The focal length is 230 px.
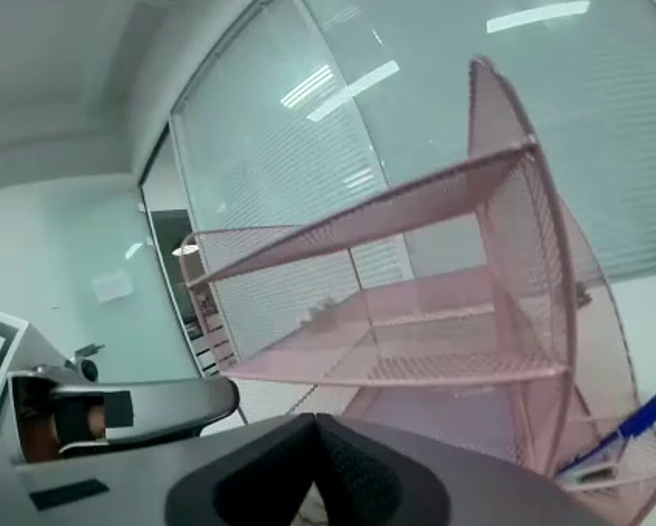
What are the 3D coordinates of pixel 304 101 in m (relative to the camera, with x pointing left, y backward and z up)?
(0.080, -0.799, 0.598)

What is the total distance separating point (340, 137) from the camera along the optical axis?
755 millimetres

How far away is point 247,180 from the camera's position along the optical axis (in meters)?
1.007

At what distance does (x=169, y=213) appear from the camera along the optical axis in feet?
7.686

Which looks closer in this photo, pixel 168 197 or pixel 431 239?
pixel 431 239

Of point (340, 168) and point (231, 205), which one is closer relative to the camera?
point (340, 168)

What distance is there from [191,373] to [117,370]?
25.91 inches

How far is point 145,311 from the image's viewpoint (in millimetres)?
1614

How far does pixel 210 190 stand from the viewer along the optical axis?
1166 mm

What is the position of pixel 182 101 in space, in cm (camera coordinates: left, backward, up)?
(89.6, -122.6, 106.1)

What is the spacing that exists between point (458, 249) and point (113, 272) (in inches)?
89.26

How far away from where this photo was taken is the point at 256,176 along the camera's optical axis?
975mm

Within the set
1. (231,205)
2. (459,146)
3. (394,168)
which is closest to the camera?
(459,146)

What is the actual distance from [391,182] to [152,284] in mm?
2043

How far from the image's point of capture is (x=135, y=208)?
5.844 feet

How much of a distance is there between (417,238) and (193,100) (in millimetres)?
1453

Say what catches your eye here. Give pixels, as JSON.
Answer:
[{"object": "notebook", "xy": [448, 429]}]

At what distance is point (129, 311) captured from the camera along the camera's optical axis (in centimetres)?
150.7
